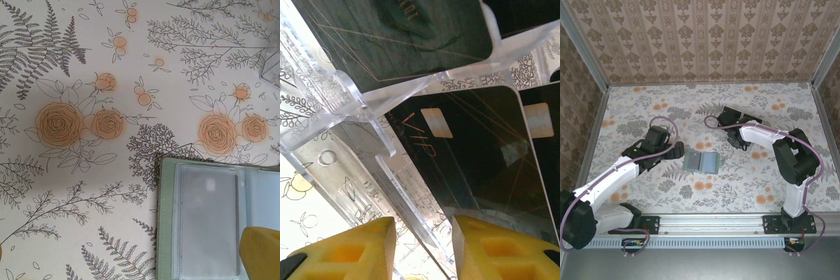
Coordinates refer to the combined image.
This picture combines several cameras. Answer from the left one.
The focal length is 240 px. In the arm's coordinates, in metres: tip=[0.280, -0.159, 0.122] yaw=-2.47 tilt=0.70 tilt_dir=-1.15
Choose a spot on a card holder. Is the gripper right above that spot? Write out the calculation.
Card holder: at (208, 226)
Spot straight below the gripper: (92, 222)
Gap right in the image ~ 0.097 m
Gap up in the image ~ -0.005 m
Image right, in the arm's axes = (cos(yaw), sin(yaw)) = (cos(-2.47), sin(-2.47)) = (-0.783, -0.622)
Image up, in the arm's axes = (-sin(yaw), cos(yaw)) = (0.622, -0.783)
Move = gap right * image right + gap up * image up = 0.097 * (-0.783, -0.622) + (-0.005) * (0.622, -0.783) = (-0.079, -0.056) m
Goal = tip + move = (0.280, -0.159) + (-0.079, -0.056) = (0.201, -0.215) m
Length of the move = sqrt((-0.079)**2 + (-0.056)**2) = 0.097 m
Lined up (within 0.02 m)? 0.097 >= 0.02, so no
